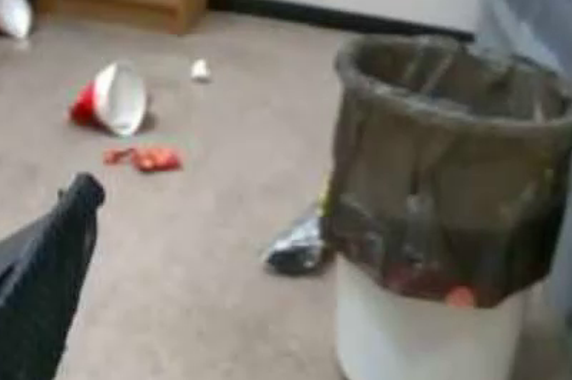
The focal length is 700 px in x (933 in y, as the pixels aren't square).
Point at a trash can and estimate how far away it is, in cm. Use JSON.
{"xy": [455, 140], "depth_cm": 58.7}
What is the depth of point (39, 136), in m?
1.145
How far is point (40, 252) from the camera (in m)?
0.101
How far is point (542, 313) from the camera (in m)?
0.911
